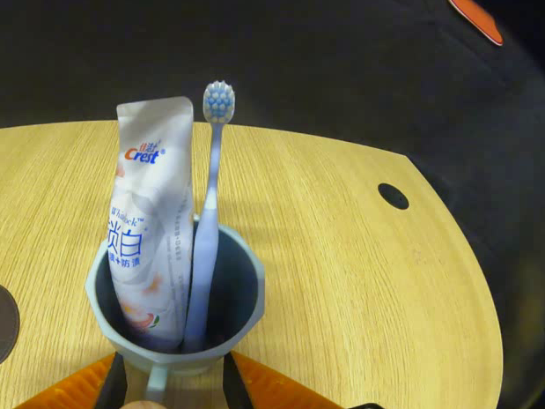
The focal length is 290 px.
more distant: point <25, 219> or point <299, 207>:
point <299, 207>
far object point <182, 342> vs point <288, 317>:
point <288, 317>
camera depth of point <83, 296> (inches):
6.8
sensor-to-point <59, 369> distance (inches):
4.8
point <44, 357> distance from viewpoint (inches):
4.9
